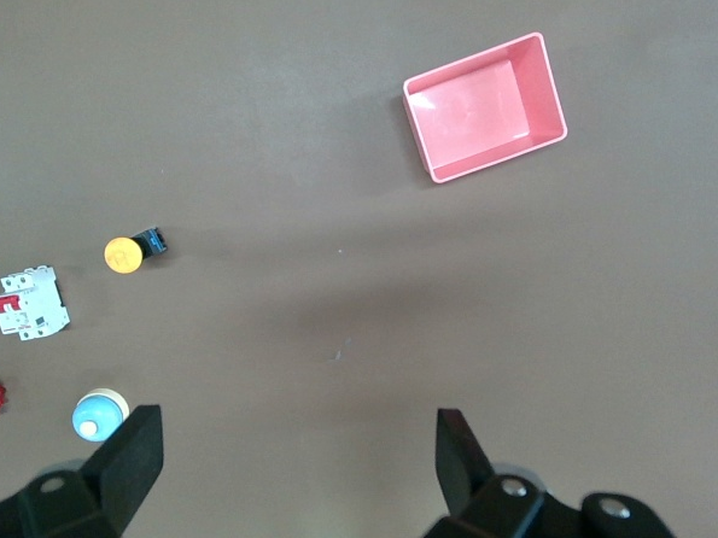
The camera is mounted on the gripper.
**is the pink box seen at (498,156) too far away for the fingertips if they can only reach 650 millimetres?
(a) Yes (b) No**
(b)

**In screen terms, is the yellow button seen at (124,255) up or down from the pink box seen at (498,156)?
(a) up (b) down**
(b)

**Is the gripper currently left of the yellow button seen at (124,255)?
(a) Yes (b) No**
(b)

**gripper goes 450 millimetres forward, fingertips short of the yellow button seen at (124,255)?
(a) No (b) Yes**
(a)

